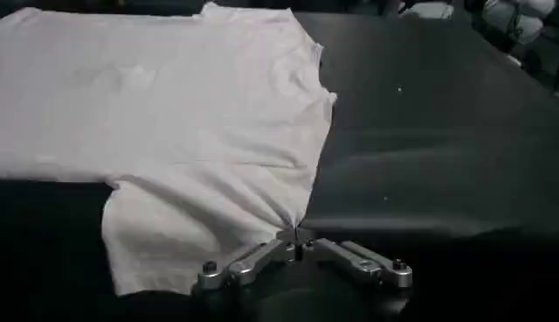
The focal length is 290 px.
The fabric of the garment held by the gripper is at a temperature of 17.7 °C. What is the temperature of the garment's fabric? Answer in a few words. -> 17.7 °C
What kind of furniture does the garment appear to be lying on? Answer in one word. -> Table
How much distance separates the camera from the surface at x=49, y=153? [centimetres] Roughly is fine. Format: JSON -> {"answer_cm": 30}
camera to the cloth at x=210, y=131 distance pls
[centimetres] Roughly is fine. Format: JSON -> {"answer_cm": 33}
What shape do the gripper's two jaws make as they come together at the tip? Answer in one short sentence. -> They form an upside-down V shape.
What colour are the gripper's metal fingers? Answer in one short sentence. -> The gripper's fingers are silver-grey.
